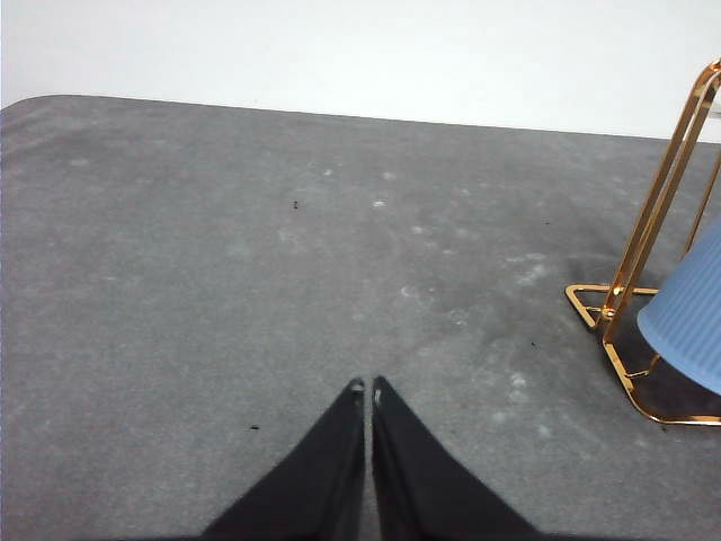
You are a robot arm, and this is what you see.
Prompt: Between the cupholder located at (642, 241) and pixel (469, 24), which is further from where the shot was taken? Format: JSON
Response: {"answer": "pixel (469, 24)"}

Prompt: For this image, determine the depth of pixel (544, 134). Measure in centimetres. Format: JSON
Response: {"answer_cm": 71.5}

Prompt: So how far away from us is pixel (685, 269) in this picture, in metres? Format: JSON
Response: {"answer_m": 0.262}

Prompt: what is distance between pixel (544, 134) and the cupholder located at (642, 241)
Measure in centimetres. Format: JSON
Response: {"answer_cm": 45.6}

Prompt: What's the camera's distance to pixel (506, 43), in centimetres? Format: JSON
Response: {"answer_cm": 65.8}

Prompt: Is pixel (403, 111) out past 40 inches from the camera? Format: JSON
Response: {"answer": false}

